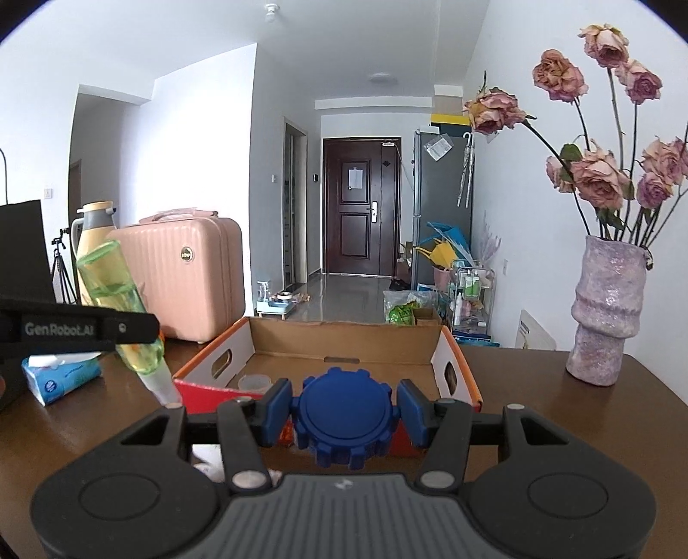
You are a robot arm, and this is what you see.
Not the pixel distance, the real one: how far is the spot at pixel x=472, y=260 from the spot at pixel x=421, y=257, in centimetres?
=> 86.0 cm
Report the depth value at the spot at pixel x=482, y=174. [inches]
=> 89.8 in
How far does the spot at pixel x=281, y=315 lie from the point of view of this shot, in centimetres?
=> 298.5 cm
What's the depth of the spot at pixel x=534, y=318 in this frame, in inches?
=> 48.2 in
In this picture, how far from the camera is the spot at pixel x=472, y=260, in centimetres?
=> 214.1 cm
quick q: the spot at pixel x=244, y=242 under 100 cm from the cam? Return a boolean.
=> false
